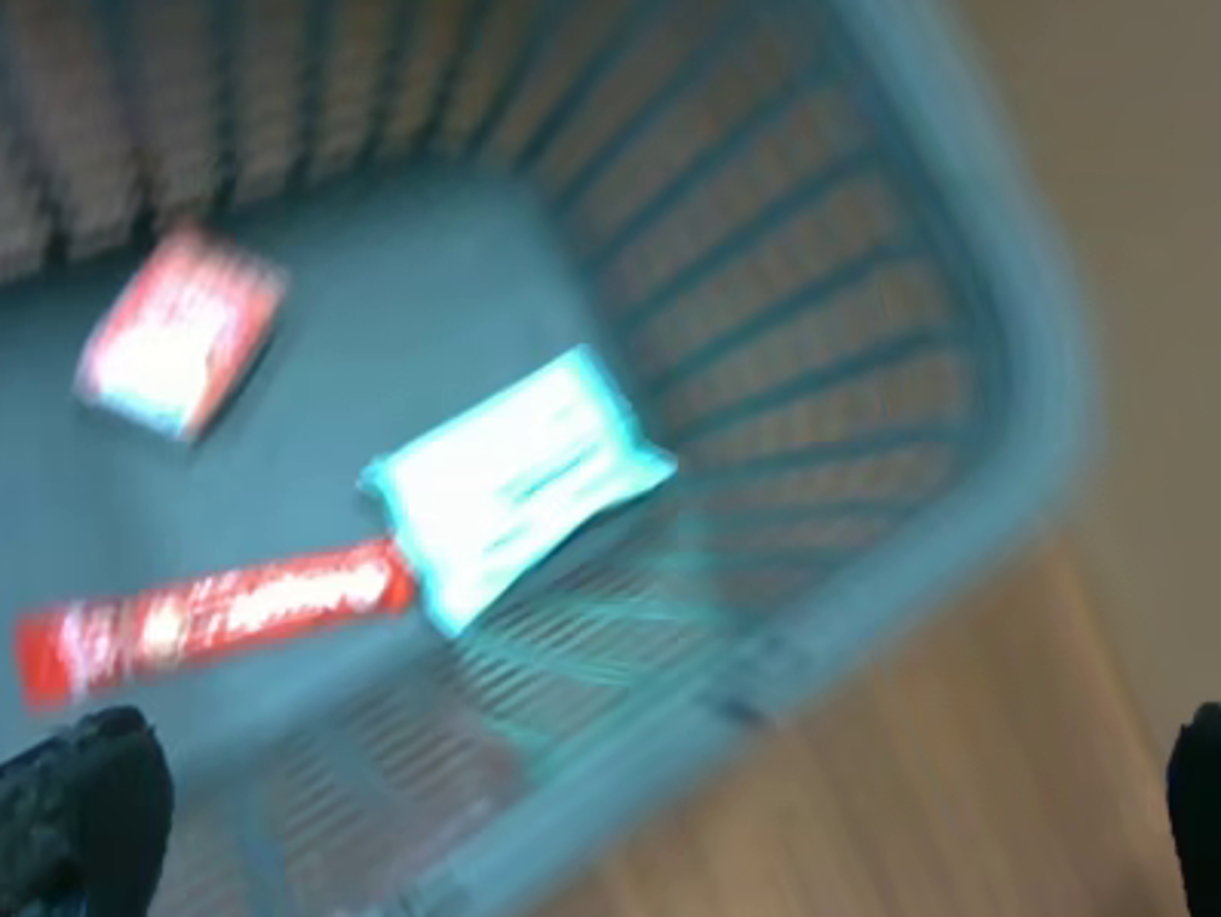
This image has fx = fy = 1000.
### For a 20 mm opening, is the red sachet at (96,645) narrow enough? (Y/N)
N

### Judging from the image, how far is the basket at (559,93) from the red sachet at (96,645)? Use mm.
309

